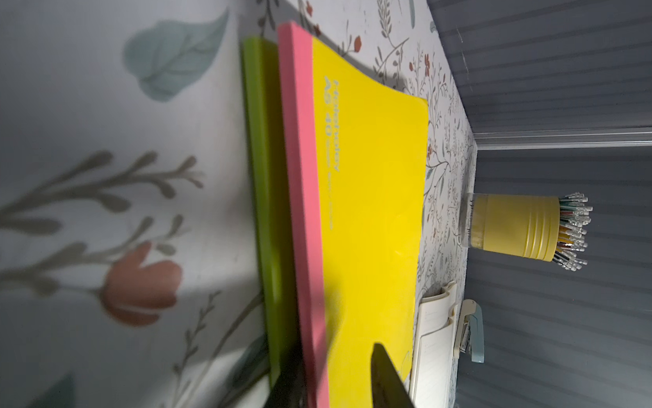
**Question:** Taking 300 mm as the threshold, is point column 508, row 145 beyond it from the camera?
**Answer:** yes

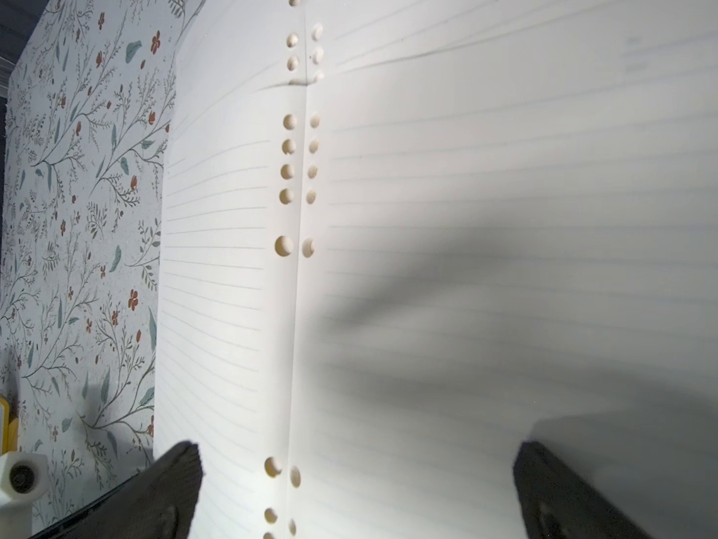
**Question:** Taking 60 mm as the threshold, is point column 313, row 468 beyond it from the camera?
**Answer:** yes

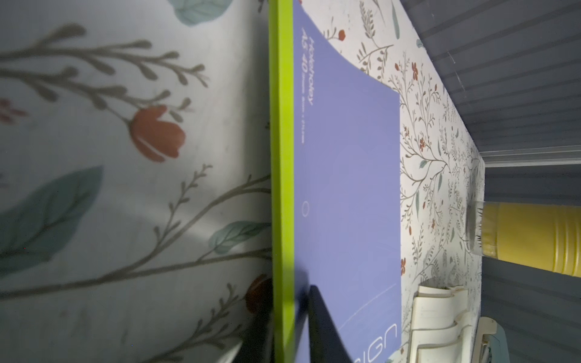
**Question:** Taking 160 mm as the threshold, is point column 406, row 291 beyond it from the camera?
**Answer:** yes

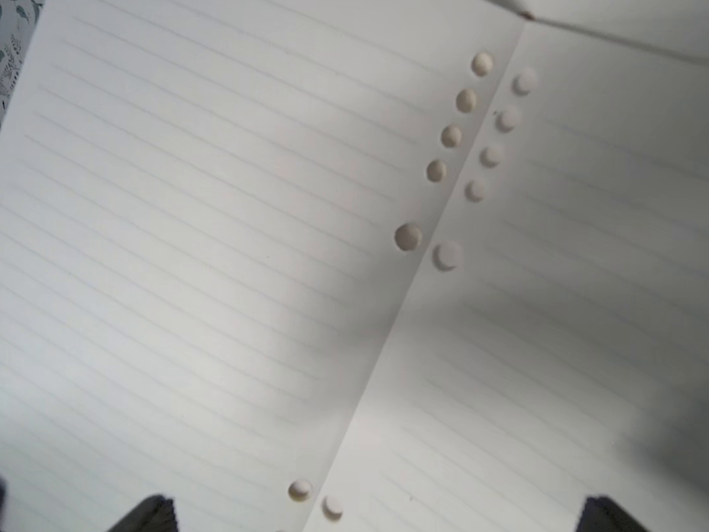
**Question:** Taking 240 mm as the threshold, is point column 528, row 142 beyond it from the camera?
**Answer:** no

